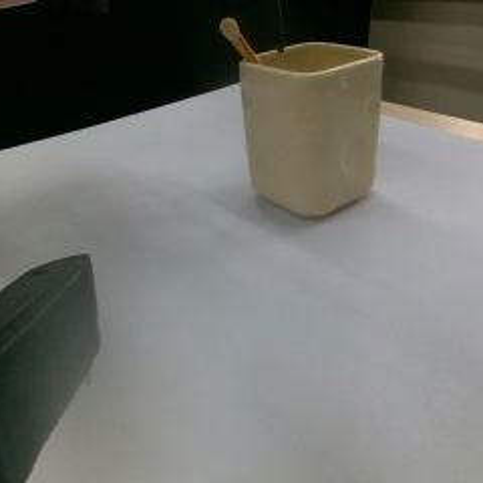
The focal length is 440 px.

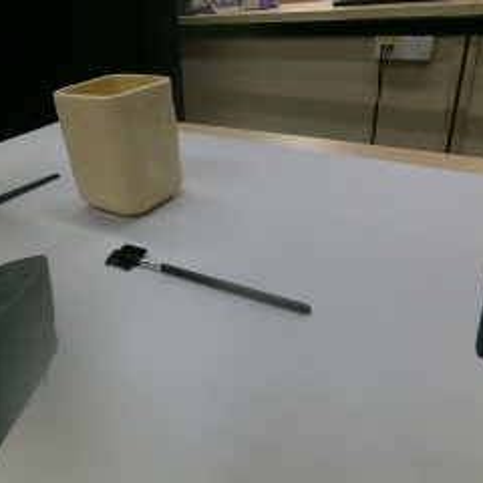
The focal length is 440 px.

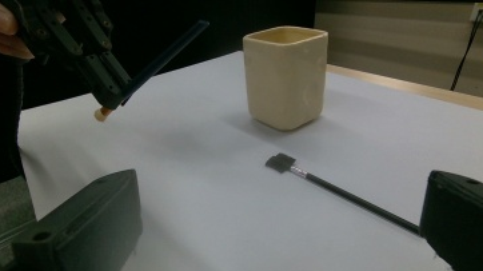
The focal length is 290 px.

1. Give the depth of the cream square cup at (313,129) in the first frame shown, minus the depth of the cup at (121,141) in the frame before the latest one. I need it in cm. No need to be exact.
-7
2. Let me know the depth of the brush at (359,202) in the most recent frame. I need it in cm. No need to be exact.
26
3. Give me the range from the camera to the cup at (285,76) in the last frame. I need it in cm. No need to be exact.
32
